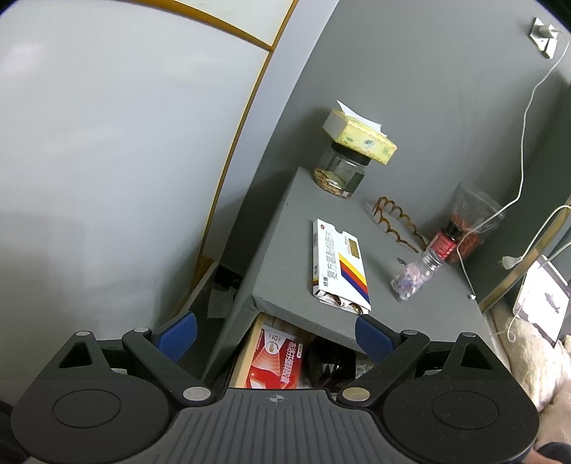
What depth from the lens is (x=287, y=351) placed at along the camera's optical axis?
351 mm

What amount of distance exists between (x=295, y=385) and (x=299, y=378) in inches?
0.52

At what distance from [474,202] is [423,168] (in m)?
0.15

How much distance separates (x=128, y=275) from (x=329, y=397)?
0.924 feet

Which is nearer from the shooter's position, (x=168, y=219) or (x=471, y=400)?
(x=471, y=400)

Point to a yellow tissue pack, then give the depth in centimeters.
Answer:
(360, 137), 42.0 centimeters

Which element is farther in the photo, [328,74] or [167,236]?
[328,74]

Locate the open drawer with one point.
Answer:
(246, 353)

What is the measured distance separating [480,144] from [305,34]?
458mm

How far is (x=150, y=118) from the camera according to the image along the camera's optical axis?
0.588 ft

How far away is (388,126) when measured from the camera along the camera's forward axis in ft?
1.60

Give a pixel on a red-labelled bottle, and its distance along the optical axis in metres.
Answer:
(446, 243), 0.472 metres

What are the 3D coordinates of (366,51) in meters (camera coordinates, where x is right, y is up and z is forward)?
(0.194, 0.427, 0.398)

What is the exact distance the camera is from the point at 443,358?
0.08 m

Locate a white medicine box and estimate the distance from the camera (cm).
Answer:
[337, 264], 31.6 cm

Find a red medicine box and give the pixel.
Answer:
(275, 361)

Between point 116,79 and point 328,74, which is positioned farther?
point 328,74

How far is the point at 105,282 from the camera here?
0.23 meters

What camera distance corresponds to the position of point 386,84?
43.3cm

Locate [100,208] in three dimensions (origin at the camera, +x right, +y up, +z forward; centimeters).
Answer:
(-13.3, 4.1, 17.6)

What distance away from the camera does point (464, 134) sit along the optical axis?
1.448 feet

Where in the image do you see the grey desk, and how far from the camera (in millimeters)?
[286,257], 305 millimeters

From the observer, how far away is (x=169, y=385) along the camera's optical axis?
64mm
